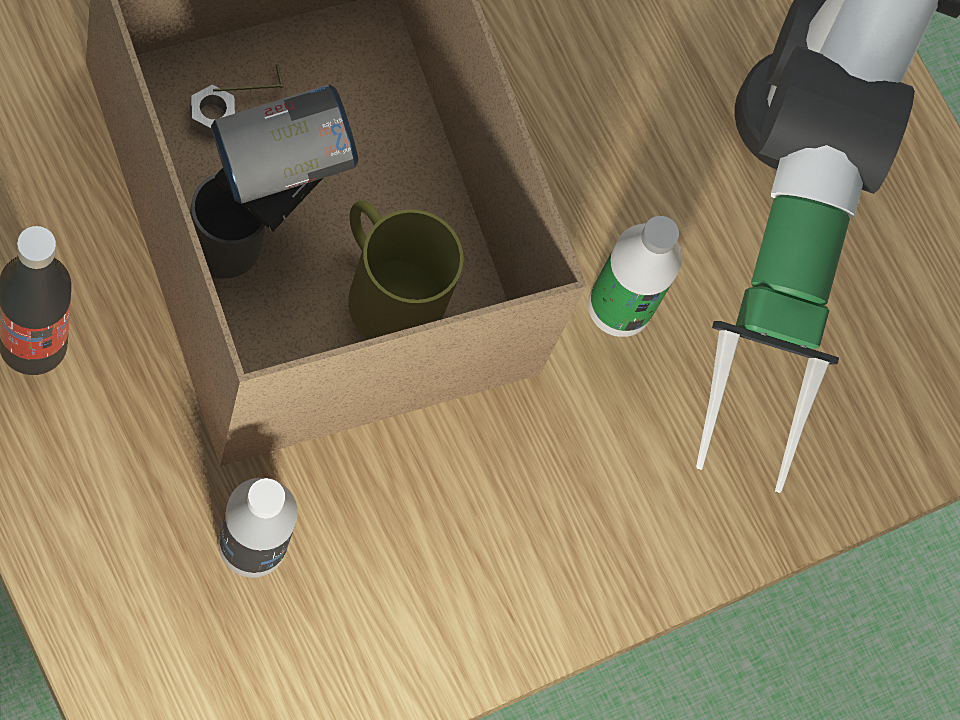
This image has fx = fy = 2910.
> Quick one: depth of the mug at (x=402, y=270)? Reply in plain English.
That's 2.61 m.
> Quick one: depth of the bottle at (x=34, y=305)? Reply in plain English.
That's 2.39 m.
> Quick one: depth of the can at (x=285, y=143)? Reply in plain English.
That's 2.43 m.
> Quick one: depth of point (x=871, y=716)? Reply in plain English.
That's 3.34 m.
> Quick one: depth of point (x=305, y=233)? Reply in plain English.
That's 2.61 m.
